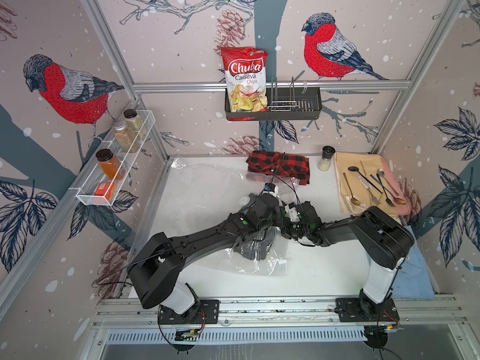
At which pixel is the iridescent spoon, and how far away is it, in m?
(397, 200), 1.019 m
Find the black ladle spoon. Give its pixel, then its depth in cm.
(353, 169), 116.0 cm
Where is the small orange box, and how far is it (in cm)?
(104, 188), 68.7 cm
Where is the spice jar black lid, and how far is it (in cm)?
(133, 120), 81.8 cm
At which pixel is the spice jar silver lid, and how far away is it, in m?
(127, 138), 0.769 m
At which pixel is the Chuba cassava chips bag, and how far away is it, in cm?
(247, 78), 82.7 cm
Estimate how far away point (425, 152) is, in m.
0.913
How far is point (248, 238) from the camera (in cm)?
61.0
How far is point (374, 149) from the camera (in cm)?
122.6
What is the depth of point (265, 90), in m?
0.895
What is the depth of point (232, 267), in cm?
82.7
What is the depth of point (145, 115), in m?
0.901
